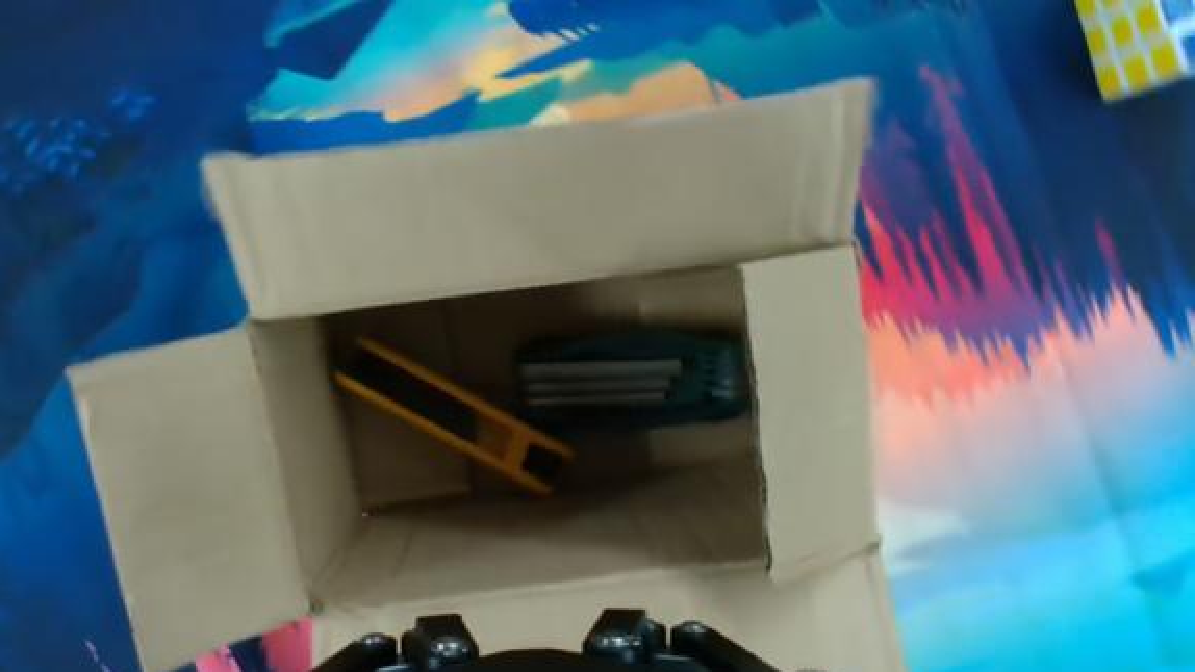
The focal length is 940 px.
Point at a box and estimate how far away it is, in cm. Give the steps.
Location: (456, 246)
Edge pixels: (91, 450), (866, 399)
Apparent size = sqrt((866 - 91)^2 + (450 - 399)^2) = 777 px
Actual size: about 25.0 cm
Depth = focal length * actual size / apparent size = 940 * 25.0 / 777 = 30.2 cm
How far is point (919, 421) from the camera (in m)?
0.473
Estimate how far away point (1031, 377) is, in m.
0.471
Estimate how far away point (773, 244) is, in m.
0.313
